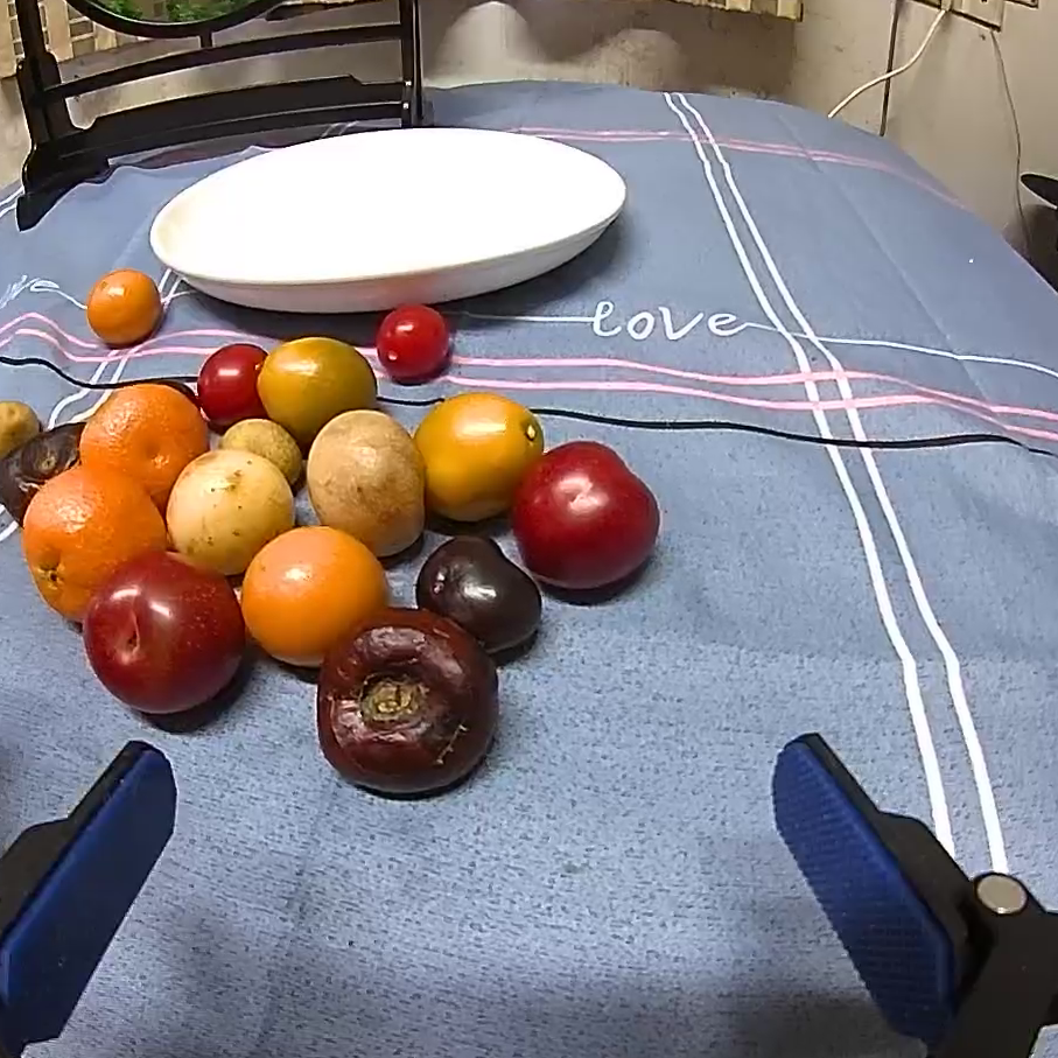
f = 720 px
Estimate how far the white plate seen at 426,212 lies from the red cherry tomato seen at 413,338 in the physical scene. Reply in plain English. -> It's about 6.7 in.
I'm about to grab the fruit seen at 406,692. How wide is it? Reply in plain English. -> Maybe 1.6 in.
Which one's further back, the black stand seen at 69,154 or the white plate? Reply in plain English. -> It would be the black stand.
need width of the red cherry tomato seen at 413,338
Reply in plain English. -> I'd put it at 1.1 in.
